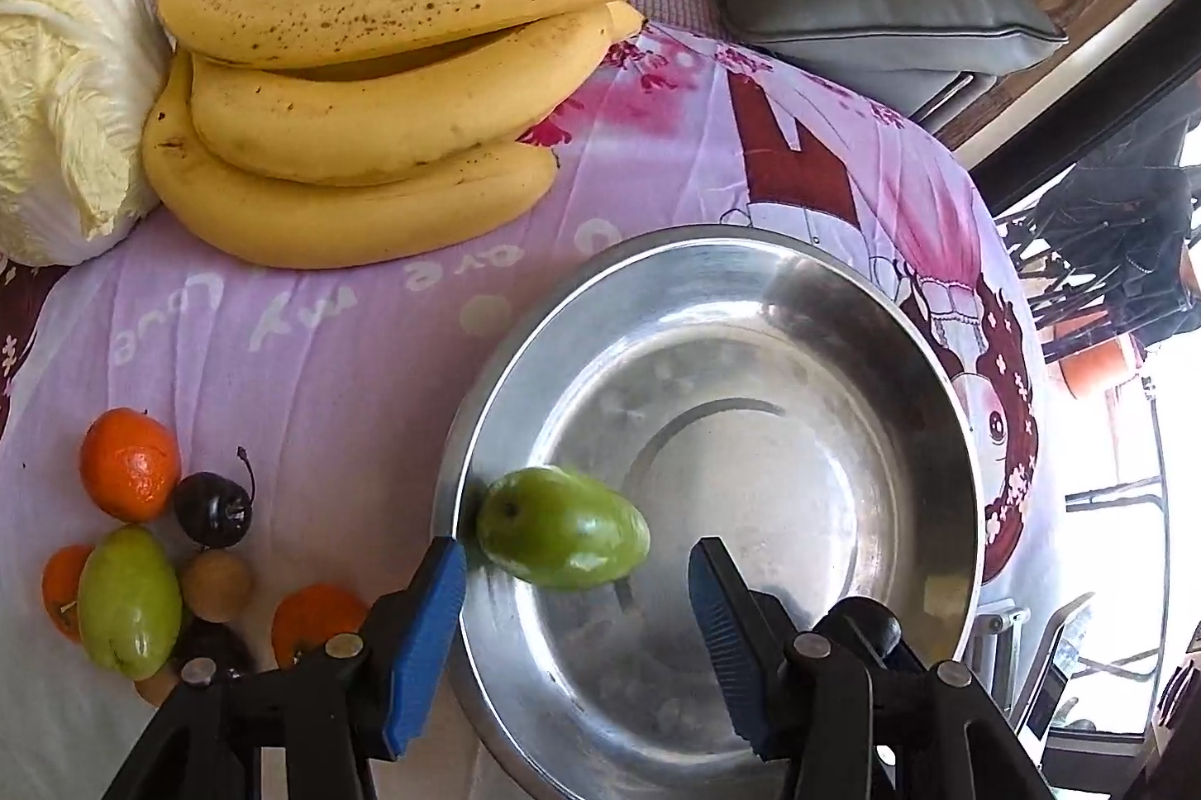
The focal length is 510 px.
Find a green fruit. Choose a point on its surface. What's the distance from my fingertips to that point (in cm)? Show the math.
Where the fingertips would meet: pixel (573, 551), depth: about 13.1 cm
Green fruit: pixel (560, 528), depth: about 13.3 cm
Ahead = object depth - fingertip depth = 13.3 - 13.1 = 0.2 cm
Right of the fingertips: about -0.3 cm
Down from the fingertips: about -0.6 cm
Total distance = sqrt(ahead^2 + right^2 + down^2) = sqrt(0.2^2 + (-0.3)^2 + (-0.6)^2) = 0.7 cm
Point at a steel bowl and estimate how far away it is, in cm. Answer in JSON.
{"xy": [865, 315], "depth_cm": 18.7}
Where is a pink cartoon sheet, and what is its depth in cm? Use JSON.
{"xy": [312, 330], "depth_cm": 16.2}
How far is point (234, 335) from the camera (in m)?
0.153
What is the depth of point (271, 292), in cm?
16.1
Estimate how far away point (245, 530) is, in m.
0.137
